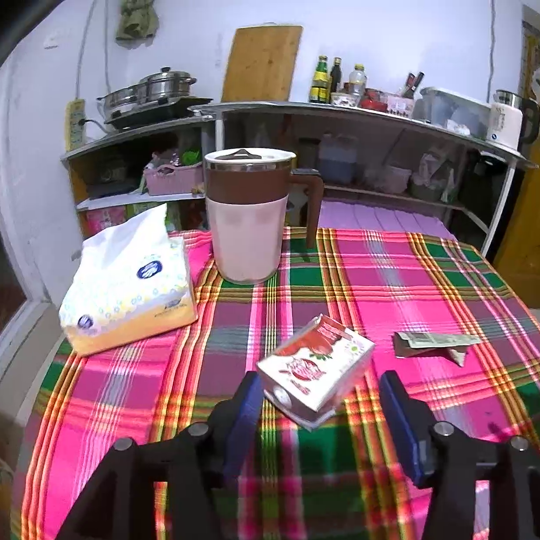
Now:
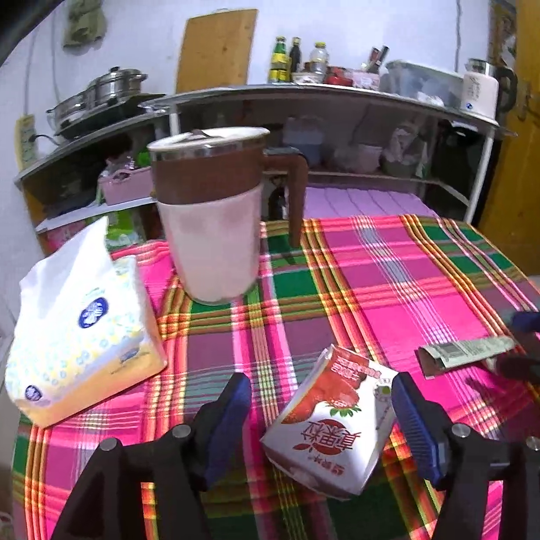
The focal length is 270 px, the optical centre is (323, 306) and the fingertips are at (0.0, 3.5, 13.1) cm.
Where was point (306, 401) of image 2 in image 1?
[294, 345]
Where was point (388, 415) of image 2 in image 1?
[352, 365]
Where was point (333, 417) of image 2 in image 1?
[310, 358]
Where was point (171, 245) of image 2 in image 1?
[214, 233]
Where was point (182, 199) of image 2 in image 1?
[227, 200]
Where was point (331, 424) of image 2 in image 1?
[308, 362]
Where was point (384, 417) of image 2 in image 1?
[348, 365]
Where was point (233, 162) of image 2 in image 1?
[267, 177]
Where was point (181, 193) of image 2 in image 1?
[227, 195]
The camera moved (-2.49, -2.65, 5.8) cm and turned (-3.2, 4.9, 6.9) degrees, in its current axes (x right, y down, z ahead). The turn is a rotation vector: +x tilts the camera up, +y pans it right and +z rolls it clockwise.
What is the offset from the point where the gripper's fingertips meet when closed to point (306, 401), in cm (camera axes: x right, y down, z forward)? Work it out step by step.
Same point in image 1: (294, 345)
Lens distortion: small
With the camera's turn undone = (294, 345) rotated by (3.2, -4.9, -6.9) degrees = (275, 335)
Shift in y = 335 - 401 = -66 px
Pixels from centre = 335 - 306 = 29 px
Depth = (focal length * move down - pixels from centre * move ahead) / shift = (270 * (-2.65) - 29 * 5.8) / (-66) = (-715.5 - 168.2) / (-66) = -883.7 / (-66) = 13.4 cm
Right of the camera: about -0.9 cm
Down from the camera: about 4.9 cm
Offset = (right, down, depth) - fingertips = (-0.9, 4.9, 13.4) - (0.0, 3.5, 13.1) = (-0.9, 1.4, 0.3) cm
Between the fingers? maybe
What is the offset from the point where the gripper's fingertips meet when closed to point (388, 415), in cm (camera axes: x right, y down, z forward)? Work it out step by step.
Same point in image 1: (352, 365)
Lens distortion: too large to triangulate
Estimated depth: about 12.4 cm
Right of the camera: about 3.2 cm
Down from the camera: about 5.4 cm
Offset = (right, down, depth) - fingertips = (3.2, 5.4, 12.4) - (0.0, 3.5, 13.1) = (3.2, 1.9, -0.7) cm
Between the fingers? maybe
